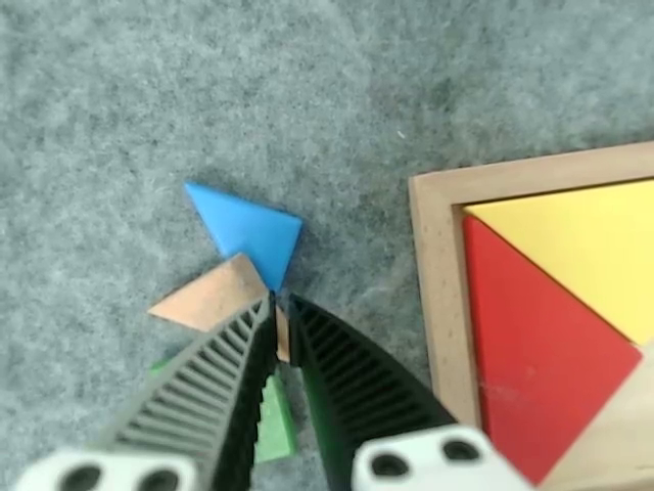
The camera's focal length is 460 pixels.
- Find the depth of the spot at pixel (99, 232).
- In camera coordinates, the spot at pixel (99, 232) has a depth of 13.7 centimeters.
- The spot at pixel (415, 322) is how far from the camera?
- The spot at pixel (415, 322) is at a depth of 14.4 centimeters.
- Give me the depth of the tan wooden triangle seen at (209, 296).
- The photo places the tan wooden triangle seen at (209, 296) at a depth of 12.5 centimeters.
